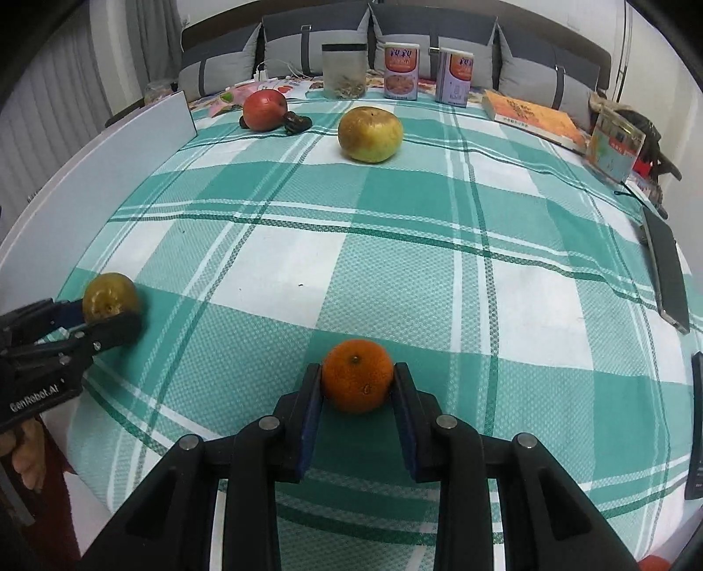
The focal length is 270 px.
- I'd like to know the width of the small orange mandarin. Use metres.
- 0.029 m
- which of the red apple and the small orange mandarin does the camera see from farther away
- That's the red apple.
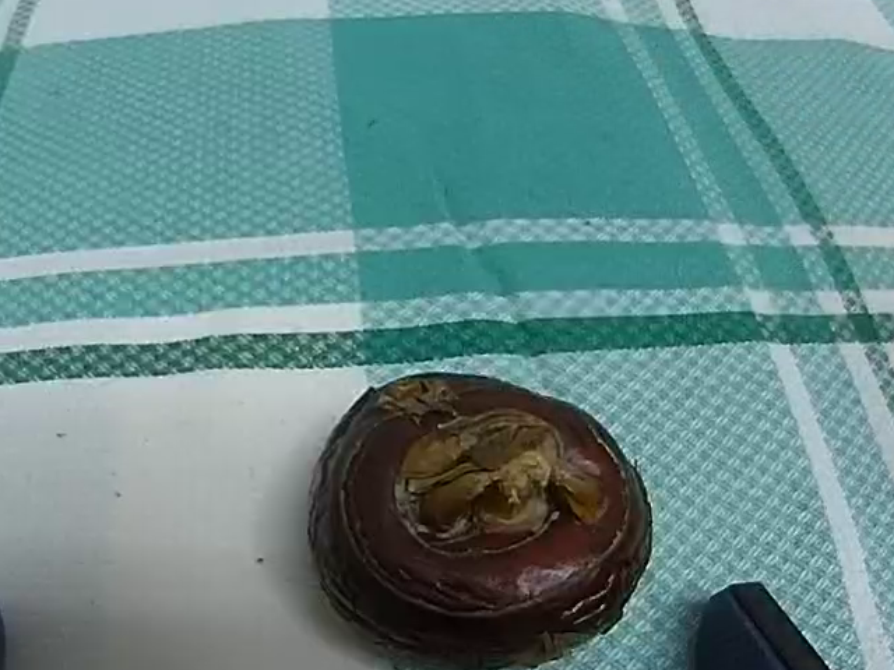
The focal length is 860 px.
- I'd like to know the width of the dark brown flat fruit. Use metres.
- 0.043 m
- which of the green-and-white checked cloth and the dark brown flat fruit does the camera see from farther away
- That's the green-and-white checked cloth.
